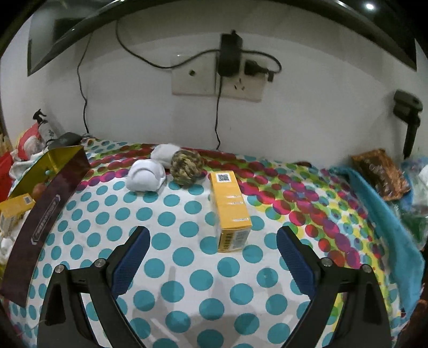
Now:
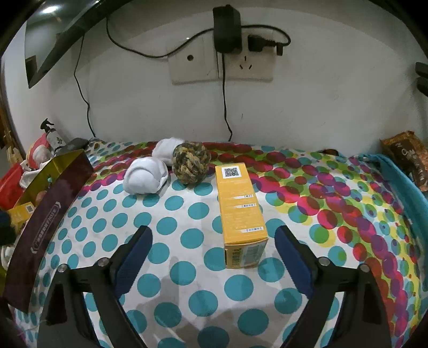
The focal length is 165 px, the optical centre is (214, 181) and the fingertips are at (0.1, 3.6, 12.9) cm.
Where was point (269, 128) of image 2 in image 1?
[252, 140]
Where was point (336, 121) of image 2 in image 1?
[311, 139]
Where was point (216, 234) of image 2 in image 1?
[209, 226]
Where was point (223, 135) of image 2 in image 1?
[212, 144]
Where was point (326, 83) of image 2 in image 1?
[307, 106]
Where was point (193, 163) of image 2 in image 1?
[190, 168]
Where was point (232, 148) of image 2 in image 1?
[220, 156]
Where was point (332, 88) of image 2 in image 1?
[311, 111]
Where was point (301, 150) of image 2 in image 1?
[278, 161]
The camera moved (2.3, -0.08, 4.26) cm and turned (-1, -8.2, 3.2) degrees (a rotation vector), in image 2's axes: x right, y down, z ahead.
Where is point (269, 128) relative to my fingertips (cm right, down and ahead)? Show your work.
In image 1: (252, 140)
Lens distortion: small
Corrected for the turn = (252, 140) rotated by (1, 8.2, -3.2) degrees = (276, 132)
Disparity in x = 276 - 269 = 7 px, too small to triangulate
Estimated depth ~ 26.2 cm
Right of the camera ~ 9.5 cm
Down from the camera ~ -9.2 cm
From the fingertips = (right, down, depth) - fingertips = (9.5, -9.2, 26.2) - (0.1, 3.6, 12.9) = (9.4, -12.8, 13.3) cm
Between the fingers? no
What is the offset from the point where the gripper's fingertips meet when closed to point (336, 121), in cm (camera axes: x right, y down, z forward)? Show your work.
In image 1: (311, 139)
Lens distortion: too large to triangulate
Estimated depth ~ 21.2 cm
Right of the camera ~ 20.9 cm
Down from the camera ~ -10.2 cm
From the fingertips = (right, down, depth) - fingertips = (20.9, -10.2, 21.2) - (0.1, 3.6, 12.9) = (20.8, -13.8, 8.3) cm
Between the fingers? no
